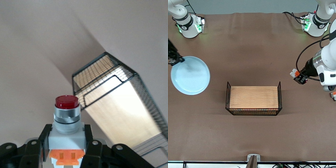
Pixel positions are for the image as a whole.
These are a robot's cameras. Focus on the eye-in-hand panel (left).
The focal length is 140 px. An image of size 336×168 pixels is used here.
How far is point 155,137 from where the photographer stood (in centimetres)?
47.3

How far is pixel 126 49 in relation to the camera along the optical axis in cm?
50.7

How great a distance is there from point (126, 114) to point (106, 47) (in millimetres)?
244

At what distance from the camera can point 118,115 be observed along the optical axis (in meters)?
0.422

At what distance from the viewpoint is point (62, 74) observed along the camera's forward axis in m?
0.519

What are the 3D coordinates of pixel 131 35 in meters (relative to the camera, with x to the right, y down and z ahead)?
(0.166, -0.172, 0.489)

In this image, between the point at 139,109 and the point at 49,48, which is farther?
the point at 49,48

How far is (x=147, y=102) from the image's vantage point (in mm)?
367

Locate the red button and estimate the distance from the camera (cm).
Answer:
(66,102), 13.1 cm

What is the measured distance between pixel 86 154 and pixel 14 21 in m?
0.484

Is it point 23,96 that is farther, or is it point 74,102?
point 23,96

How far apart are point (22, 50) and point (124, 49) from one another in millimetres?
370

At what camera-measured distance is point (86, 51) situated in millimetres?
495

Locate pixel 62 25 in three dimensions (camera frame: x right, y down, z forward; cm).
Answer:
(-7.2, -19.7, 45.5)

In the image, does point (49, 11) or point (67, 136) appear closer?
point (67, 136)

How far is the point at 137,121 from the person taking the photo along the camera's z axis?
436 mm

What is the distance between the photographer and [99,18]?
0.458 metres

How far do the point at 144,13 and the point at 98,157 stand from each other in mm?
510
